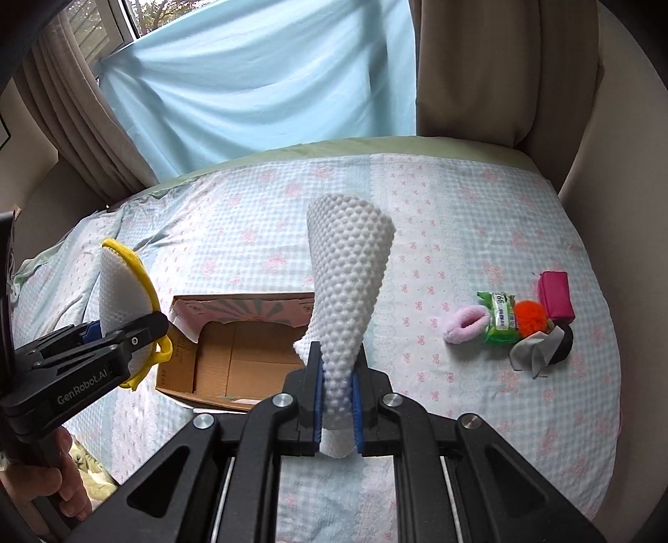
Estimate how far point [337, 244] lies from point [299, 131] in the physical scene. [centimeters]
99.1cm

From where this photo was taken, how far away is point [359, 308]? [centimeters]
10.3cm

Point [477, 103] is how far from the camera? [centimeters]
50.3cm

